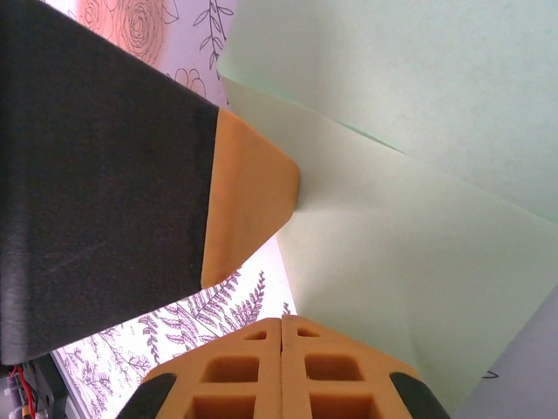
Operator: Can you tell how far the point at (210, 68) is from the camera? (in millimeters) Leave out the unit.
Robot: 115
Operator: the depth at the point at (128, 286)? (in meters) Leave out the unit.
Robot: 0.061
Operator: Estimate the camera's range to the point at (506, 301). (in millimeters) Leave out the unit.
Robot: 69
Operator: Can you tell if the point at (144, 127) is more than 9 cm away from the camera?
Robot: No.
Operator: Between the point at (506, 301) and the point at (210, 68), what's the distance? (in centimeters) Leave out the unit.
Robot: 10.6
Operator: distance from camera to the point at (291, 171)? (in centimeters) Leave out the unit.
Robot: 9.1
